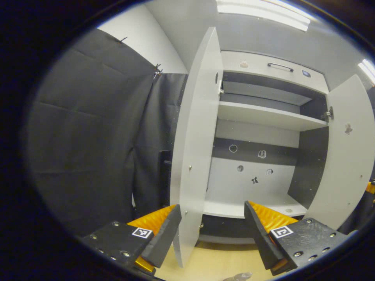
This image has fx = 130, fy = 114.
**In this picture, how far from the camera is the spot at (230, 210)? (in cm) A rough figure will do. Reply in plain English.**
41 cm, roughly.

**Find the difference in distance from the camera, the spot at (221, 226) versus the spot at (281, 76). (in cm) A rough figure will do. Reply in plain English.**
By about 16 cm.

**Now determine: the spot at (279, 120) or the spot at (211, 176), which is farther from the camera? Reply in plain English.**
the spot at (211, 176)

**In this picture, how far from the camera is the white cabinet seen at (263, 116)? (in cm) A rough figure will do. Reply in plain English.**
46 cm.

